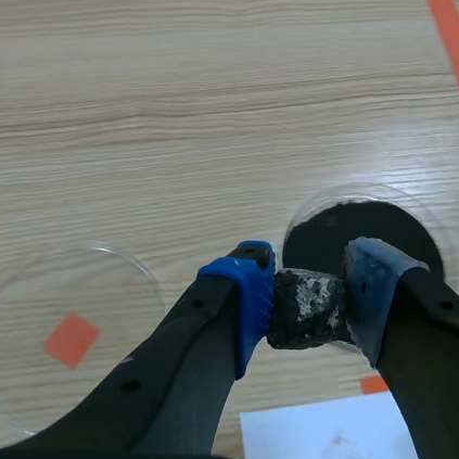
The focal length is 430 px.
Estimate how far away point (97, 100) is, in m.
0.258
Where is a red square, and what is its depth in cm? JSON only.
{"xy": [52, 342], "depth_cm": 20.3}
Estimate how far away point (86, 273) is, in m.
0.216
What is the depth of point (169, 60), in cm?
27.2
